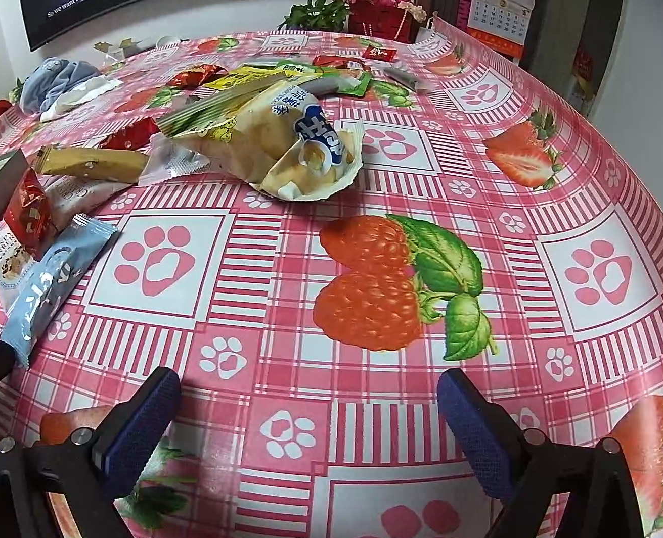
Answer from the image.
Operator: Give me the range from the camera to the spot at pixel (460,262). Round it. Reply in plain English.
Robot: Approximately 15 cm.
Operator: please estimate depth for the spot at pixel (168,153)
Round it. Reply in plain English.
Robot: Approximately 17 cm.
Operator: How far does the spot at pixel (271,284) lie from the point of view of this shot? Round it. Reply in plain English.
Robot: 14 cm.
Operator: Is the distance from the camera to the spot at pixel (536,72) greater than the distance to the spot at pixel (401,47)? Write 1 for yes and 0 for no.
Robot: 1
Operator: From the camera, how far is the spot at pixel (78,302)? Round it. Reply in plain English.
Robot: I'd estimate 12 cm.
